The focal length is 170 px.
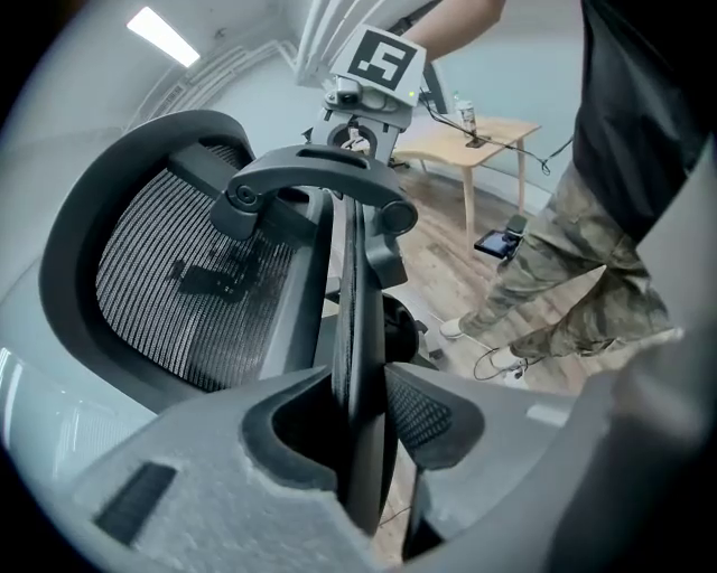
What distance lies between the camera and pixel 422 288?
3.813ft

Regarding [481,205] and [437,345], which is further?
[481,205]

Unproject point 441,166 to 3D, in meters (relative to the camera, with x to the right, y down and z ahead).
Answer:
(1.035, -1.480, 1.745)

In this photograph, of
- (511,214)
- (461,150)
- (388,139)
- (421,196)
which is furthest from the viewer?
(421,196)

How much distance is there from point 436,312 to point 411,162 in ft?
7.523

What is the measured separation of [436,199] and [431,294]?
1.115m

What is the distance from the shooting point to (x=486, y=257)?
105.2 cm

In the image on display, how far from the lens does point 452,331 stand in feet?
2.889

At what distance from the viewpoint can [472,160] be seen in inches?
21.12

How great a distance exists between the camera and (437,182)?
5.680 ft

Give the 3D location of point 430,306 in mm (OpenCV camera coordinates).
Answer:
(475, 149, 1071)

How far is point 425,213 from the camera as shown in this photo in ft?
5.057

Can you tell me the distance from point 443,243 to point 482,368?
3.142 ft

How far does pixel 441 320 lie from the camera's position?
989 mm

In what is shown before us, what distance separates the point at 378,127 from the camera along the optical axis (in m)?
0.158

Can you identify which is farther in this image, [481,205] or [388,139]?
[481,205]

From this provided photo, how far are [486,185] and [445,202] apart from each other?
543 millimetres
